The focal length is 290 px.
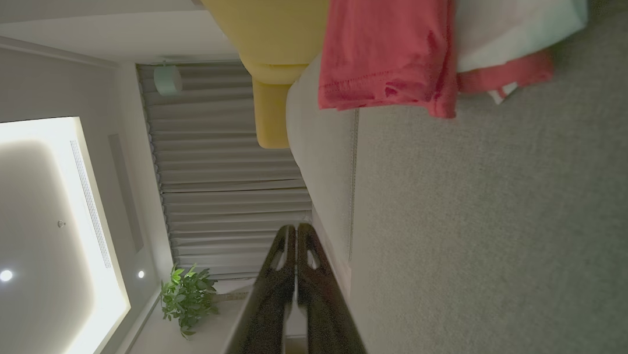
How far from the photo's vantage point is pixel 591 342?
0.335ft

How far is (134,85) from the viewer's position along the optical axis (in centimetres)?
332.3

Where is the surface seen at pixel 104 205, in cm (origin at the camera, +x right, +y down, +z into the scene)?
(-225.7, 29.7, 290.7)

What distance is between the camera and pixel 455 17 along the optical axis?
0.139m

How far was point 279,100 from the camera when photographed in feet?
9.042

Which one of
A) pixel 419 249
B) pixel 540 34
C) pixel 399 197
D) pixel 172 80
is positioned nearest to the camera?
pixel 540 34

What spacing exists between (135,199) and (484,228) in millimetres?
4124

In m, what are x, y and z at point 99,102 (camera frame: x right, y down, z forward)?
(-2.275, -0.795, 2.967)

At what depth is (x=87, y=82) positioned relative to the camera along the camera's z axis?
2.794 m

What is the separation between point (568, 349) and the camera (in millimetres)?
110

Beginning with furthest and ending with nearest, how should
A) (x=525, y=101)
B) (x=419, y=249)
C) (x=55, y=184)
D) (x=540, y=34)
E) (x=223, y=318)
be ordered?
(x=223, y=318), (x=55, y=184), (x=419, y=249), (x=525, y=101), (x=540, y=34)

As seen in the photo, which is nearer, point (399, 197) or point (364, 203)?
point (399, 197)

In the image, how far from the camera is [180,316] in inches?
119.98

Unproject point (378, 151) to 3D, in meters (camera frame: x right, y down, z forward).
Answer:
(0.064, -0.025, 0.297)

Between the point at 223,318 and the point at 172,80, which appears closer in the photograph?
the point at 172,80

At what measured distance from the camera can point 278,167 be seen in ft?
12.455

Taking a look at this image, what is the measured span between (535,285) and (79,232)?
11.430 feet

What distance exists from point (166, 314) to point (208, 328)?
1.768ft

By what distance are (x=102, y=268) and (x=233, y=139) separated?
82.57 inches

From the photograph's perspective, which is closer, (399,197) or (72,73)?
(399,197)

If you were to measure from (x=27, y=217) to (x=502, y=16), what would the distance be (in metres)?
3.059

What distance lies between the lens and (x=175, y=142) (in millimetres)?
3561

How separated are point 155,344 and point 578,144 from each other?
3749 millimetres
